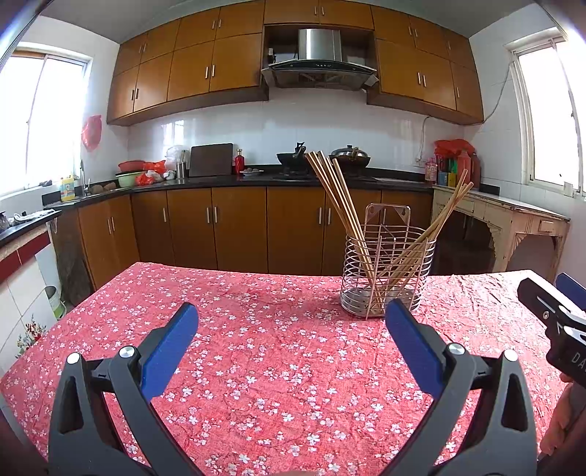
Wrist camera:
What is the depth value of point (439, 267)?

128 cm

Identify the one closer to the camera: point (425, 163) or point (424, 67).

point (424, 67)

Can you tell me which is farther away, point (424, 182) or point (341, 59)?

point (424, 182)

